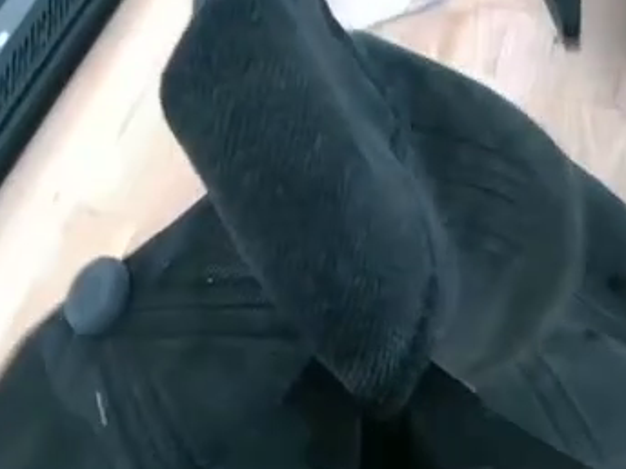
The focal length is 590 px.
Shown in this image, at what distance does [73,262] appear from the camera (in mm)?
383

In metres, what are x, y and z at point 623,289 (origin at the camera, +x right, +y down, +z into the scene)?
(0.156, 0.028, 0.298)

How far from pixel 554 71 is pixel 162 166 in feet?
0.92

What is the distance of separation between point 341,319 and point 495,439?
2.6 cm

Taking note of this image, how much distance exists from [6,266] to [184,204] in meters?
0.12

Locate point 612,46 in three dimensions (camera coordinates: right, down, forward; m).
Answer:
(0.210, -0.132, 0.418)

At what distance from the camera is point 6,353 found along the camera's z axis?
1.182ft

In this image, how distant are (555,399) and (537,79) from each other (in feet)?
0.78

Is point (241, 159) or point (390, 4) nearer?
point (241, 159)

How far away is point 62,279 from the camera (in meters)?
0.38

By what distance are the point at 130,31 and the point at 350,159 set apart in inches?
17.20

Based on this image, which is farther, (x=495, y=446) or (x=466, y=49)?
(x=466, y=49)

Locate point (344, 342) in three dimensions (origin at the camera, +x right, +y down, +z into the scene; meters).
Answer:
(0.004, 0.015, 0.082)

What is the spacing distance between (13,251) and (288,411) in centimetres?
37.3

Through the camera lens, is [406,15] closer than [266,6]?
No

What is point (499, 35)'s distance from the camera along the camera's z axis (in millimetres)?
432

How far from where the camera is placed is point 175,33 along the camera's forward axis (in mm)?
461

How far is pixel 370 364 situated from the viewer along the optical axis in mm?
82

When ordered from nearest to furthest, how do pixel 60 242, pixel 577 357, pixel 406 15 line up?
pixel 577 357 < pixel 60 242 < pixel 406 15

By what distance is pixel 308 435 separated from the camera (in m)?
0.07

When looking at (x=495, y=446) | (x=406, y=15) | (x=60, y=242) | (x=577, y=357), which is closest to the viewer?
(x=495, y=446)

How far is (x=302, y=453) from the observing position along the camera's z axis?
6.2 cm

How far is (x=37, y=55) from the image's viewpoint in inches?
17.49
